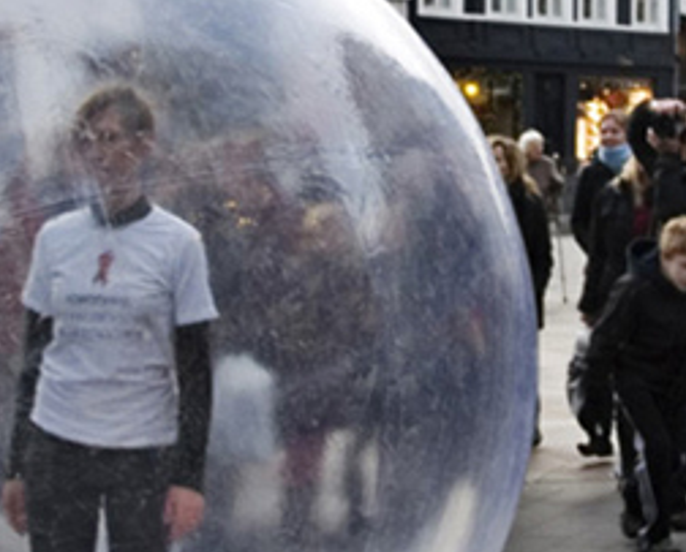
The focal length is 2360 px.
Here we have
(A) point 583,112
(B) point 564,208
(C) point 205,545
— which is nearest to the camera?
(C) point 205,545

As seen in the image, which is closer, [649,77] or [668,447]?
[668,447]

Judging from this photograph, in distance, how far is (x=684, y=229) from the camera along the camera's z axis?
394 inches

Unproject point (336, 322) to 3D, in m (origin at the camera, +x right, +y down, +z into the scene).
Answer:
(-0.01, 0.09, 4.57)

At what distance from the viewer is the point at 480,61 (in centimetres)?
4746

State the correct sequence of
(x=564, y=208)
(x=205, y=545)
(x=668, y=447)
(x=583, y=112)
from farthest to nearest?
(x=583, y=112) > (x=564, y=208) > (x=668, y=447) > (x=205, y=545)

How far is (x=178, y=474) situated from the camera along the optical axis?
4.49 metres

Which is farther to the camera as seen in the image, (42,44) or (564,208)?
(564,208)

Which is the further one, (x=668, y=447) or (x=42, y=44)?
(x=668, y=447)

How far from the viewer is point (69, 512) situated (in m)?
4.50

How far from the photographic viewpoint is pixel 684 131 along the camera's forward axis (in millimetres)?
11311

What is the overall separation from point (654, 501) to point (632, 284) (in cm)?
96

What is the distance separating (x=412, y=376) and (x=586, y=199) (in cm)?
842

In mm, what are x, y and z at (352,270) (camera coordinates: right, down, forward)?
(19, -11, 4637)

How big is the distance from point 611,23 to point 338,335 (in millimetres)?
46449

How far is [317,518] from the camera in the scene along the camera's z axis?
4544mm

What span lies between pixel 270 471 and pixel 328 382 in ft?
0.69

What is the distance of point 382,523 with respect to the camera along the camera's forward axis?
15.3 ft

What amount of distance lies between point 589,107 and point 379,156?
45630 millimetres

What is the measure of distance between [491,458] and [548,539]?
5.33 m

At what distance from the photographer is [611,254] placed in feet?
38.2

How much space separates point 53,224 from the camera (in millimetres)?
4476

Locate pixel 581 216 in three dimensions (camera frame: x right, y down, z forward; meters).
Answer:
(1.30, -0.33, 12.94)
